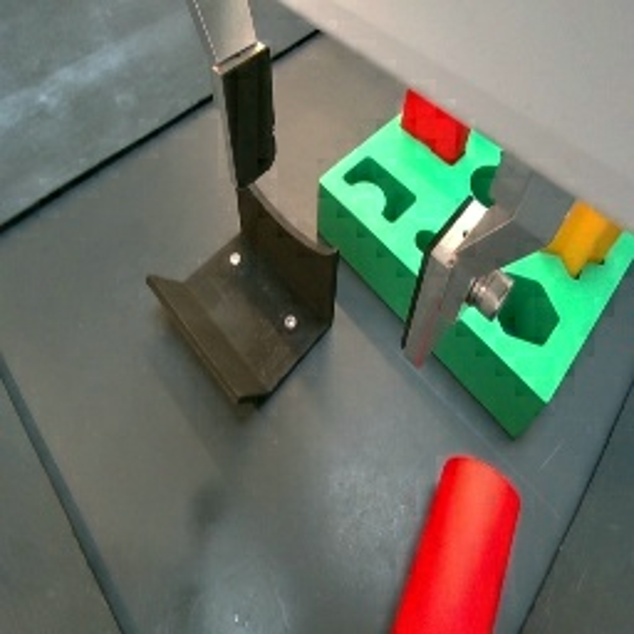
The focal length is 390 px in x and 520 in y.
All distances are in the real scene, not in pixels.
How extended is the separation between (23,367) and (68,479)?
94 millimetres

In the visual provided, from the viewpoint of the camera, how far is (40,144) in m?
0.40

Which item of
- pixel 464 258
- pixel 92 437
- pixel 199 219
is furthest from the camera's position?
pixel 199 219

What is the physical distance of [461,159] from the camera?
37.3cm

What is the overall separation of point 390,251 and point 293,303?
91mm

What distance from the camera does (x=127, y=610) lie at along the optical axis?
24.8cm

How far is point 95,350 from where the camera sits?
0.33 metres

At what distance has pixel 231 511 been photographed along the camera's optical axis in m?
0.28

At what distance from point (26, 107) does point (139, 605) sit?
380 millimetres

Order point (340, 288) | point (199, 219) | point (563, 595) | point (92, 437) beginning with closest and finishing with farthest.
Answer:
point (563, 595), point (92, 437), point (340, 288), point (199, 219)

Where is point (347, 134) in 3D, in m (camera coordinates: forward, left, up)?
(0.466, -0.046, 0.165)

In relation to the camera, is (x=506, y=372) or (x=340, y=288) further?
(x=340, y=288)

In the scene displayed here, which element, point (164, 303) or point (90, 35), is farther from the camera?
point (90, 35)

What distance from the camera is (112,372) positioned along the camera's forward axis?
322 mm

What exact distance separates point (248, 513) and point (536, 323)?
0.26 m

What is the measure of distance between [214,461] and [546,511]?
0.25 meters

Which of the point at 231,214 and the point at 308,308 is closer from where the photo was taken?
the point at 308,308

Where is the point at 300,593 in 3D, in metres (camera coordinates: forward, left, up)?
(0.254, 0.006, -0.137)

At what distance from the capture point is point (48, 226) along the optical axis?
392mm

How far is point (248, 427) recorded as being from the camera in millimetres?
303

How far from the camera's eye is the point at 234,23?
14.8 cm

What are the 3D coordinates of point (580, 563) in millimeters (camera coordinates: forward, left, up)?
(248, -175, -120)

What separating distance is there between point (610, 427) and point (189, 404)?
1.113ft
